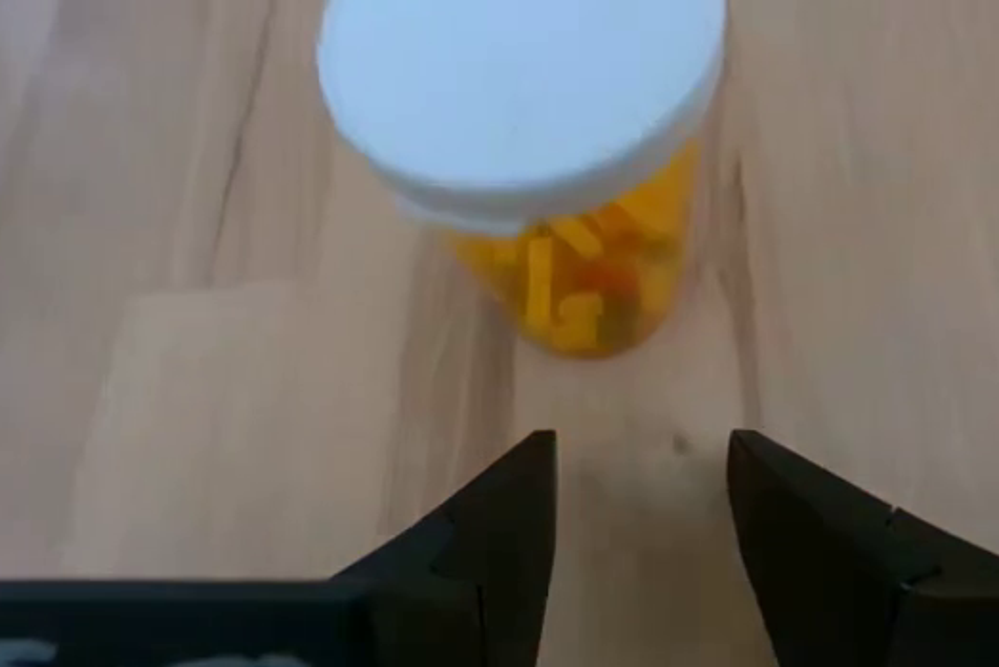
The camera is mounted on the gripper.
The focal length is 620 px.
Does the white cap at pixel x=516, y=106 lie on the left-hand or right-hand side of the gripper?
left

